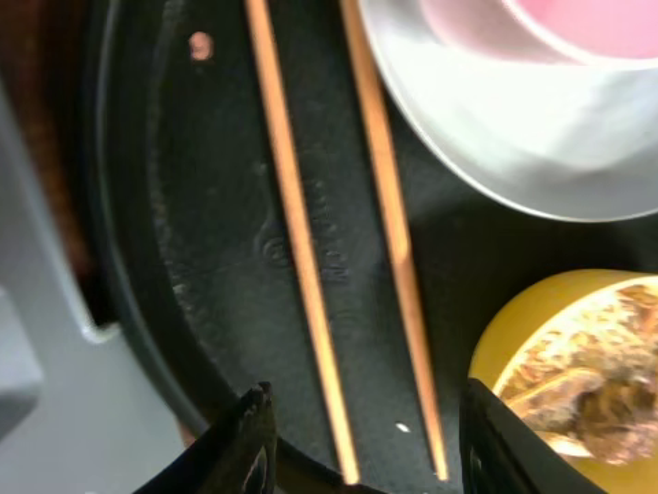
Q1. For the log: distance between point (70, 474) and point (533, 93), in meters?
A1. 0.203 meters

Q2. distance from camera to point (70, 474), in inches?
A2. 5.5 inches

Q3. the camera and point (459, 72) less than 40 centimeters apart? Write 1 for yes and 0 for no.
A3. 1

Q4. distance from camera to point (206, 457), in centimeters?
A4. 6.6 centimeters

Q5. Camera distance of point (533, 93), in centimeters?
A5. 16.6 centimeters

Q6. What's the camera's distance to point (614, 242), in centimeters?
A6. 18.4 centimeters

